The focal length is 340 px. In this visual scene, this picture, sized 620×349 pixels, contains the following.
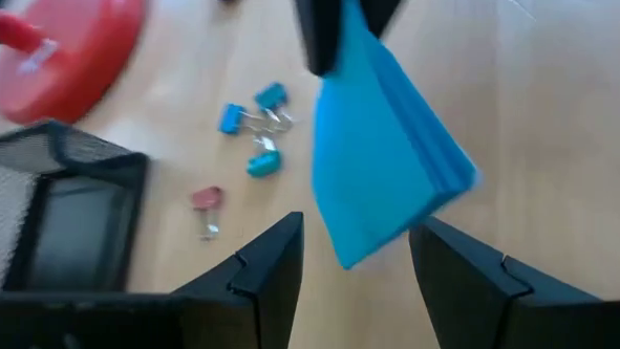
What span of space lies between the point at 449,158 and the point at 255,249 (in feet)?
0.154

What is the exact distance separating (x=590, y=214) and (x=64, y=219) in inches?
10.36

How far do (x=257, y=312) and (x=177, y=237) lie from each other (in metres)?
0.119

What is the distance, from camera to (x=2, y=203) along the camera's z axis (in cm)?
22.1

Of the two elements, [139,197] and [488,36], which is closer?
[488,36]

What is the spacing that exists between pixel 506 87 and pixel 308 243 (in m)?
0.099

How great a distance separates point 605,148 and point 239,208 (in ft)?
0.468

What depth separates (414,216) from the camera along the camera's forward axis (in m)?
0.073

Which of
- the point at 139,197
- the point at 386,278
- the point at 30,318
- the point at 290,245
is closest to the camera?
the point at 30,318

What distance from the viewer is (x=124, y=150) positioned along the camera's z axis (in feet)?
0.634

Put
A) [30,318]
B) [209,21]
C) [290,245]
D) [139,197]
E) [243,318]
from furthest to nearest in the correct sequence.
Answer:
1. [209,21]
2. [139,197]
3. [290,245]
4. [243,318]
5. [30,318]

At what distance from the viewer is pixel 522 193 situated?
0.113 metres

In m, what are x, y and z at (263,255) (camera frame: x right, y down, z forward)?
(-0.010, 0.018, 0.076)

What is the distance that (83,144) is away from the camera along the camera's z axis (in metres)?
0.172

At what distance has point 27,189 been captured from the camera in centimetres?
23.3

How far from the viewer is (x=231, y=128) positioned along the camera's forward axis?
6.90 inches

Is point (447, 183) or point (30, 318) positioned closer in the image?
point (30, 318)

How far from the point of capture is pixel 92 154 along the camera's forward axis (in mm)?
175

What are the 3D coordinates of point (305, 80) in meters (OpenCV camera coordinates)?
(-0.002, -0.047, 0.171)

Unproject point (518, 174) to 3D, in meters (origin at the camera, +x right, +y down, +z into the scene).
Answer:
(0.073, 0.000, 0.115)

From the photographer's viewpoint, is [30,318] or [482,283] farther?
[482,283]

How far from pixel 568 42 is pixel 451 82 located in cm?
4.3

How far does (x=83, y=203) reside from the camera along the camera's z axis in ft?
0.686
